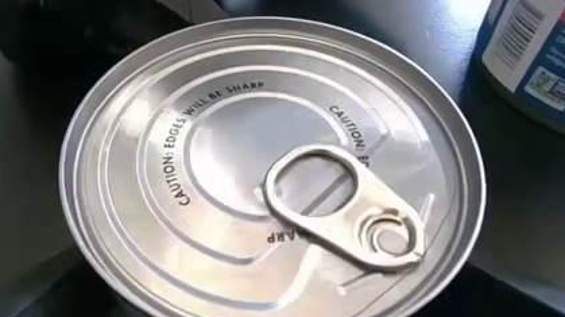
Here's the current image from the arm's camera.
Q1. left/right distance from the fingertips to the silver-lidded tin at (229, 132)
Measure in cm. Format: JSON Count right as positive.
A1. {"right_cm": -1.1}

